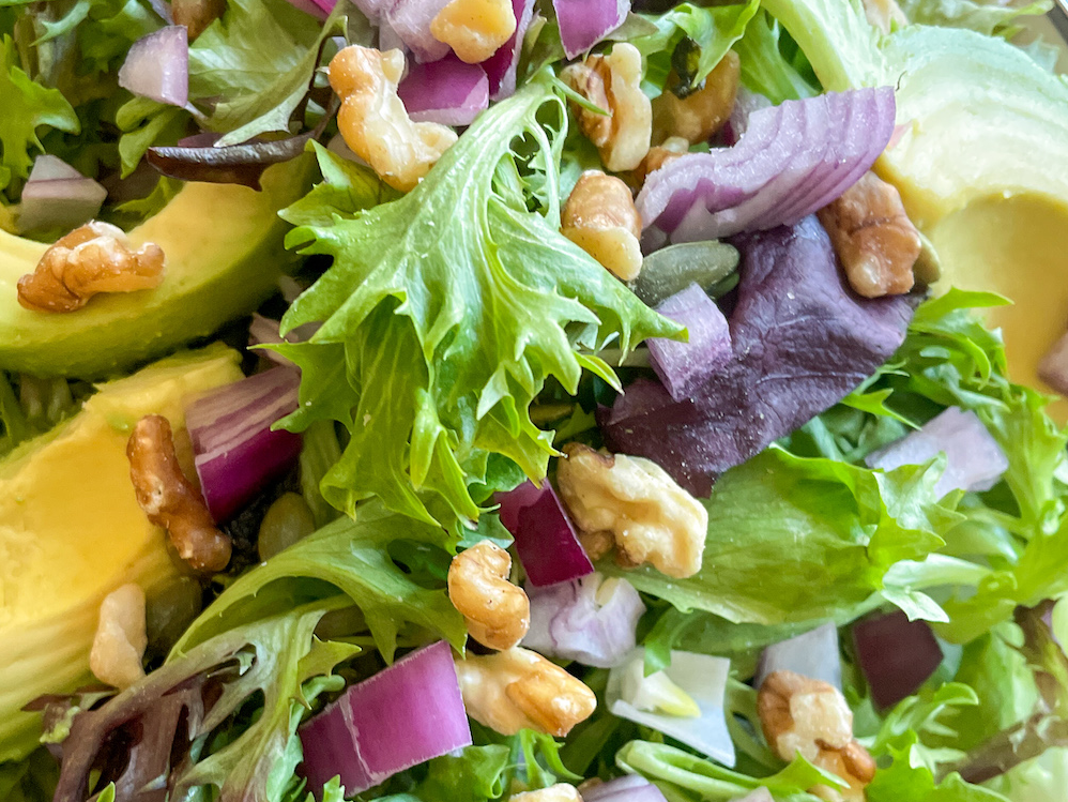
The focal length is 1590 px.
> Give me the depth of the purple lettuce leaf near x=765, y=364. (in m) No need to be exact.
0.26 metres
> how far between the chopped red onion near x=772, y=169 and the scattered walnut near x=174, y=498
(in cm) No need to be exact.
11 centimetres
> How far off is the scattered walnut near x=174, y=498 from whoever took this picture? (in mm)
256 millimetres
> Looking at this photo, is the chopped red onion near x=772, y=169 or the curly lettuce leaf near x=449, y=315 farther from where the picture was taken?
the chopped red onion
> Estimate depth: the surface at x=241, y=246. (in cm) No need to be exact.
26 centimetres
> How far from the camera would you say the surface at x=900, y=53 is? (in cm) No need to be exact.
28 centimetres
